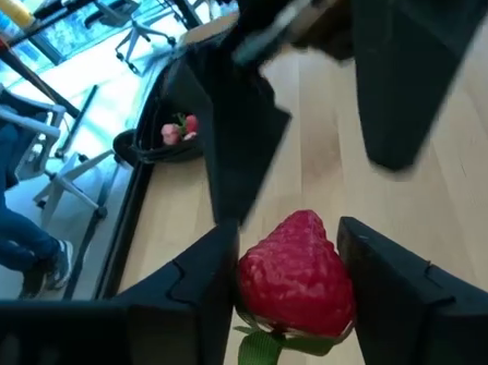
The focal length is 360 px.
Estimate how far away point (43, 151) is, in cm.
174.6
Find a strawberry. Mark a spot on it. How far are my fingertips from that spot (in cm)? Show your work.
Where the fingertips would meet: pixel (291, 234), depth: about 11.0 cm
Strawberry: pixel (296, 276), depth: about 7.9 cm
Ahead = object depth - fingertip depth = 7.9 - 11.0 = -3.1 cm
Right of the fingertips: about -0.2 cm
Down from the fingertips: about 0.4 cm
Total distance = sqrt(ahead^2 + right^2 + down^2) = sqrt((-3.1)^2 + (-0.2)^2 + 0.4^2) = 3.1 cm
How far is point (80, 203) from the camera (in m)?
2.073
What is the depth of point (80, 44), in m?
3.171
